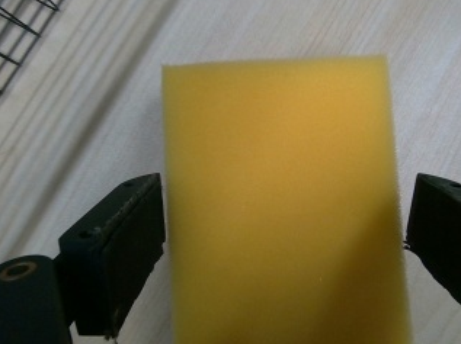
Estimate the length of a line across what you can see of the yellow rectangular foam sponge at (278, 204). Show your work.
Actual size ≈ 6.2 cm
Endpoints: (167, 210), (395, 198)
Apparent size = √((395 − 167)² + (210 − 198)²) = 228 px
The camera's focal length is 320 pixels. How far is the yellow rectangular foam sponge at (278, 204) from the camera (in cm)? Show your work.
Distance from the camera = focal length × actual size ÷ apparent size = 320 × 6.2 ÷ 228 = 8.7 cm
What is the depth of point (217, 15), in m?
0.126
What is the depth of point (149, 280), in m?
0.121
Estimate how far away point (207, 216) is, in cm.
8.6
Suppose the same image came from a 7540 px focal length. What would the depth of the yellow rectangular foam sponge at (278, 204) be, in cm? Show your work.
Distance from the camera = focal length × actual size ÷ apparent size = 7540 × 6.2 ÷ 228 = 205.0 cm
